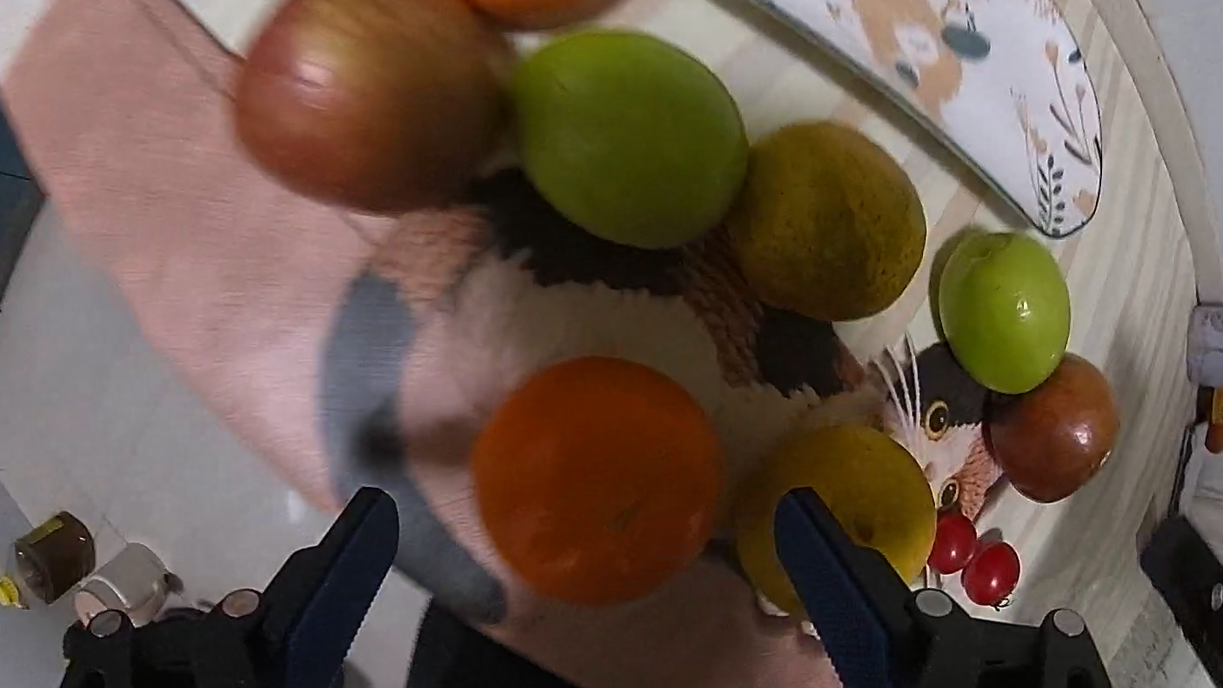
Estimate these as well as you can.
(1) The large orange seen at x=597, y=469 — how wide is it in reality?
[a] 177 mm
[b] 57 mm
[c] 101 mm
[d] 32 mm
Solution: b
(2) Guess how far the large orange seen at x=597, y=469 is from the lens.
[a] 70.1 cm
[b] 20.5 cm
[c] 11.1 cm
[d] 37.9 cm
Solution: c
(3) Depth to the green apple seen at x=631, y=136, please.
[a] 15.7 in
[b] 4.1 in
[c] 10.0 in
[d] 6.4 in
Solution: b
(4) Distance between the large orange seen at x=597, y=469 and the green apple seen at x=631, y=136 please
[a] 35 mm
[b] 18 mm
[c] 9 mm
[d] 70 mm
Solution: d
